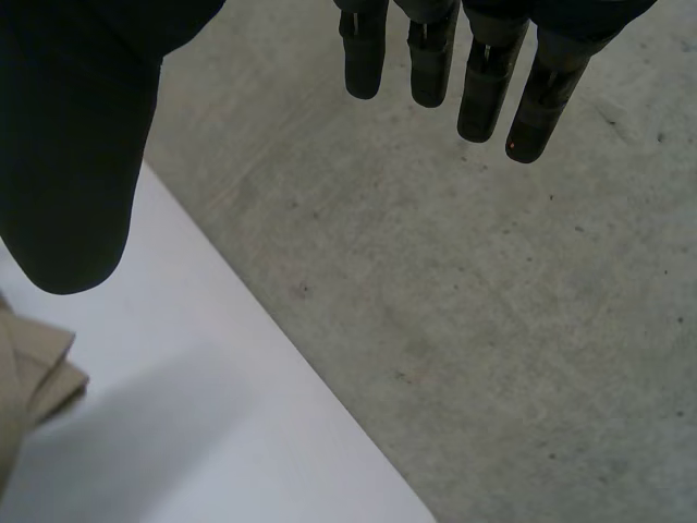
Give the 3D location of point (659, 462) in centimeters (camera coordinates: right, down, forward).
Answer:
(44.3, 28.8, 59.9)

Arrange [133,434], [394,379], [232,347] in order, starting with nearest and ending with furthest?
[133,434] < [232,347] < [394,379]

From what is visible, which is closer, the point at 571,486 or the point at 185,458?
the point at 185,458

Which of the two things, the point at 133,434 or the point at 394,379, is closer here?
the point at 133,434

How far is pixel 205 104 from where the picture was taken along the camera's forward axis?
69.8cm

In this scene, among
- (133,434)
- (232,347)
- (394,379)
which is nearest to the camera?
(133,434)

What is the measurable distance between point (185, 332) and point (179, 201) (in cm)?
29.1

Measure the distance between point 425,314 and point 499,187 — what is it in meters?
0.21

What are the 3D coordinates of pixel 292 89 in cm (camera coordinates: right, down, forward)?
(-8.1, -26.0, 66.3)

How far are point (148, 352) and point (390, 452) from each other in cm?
42.5

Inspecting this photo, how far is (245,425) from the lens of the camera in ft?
1.57

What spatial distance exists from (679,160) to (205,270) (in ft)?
2.19

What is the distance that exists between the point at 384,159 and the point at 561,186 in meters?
0.25

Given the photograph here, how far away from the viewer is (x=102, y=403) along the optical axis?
14.44 inches

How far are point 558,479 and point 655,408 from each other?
0.17 meters

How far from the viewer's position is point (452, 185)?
625 mm

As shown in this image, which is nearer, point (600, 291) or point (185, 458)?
point (185, 458)

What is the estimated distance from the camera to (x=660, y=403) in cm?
58.9

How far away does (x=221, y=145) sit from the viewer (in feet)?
2.29

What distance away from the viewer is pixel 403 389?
0.67 meters

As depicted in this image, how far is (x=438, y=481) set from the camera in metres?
0.68

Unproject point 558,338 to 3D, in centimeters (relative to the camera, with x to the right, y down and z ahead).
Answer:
(30.6, 11.5, 61.2)

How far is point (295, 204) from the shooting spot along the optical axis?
68.2 cm
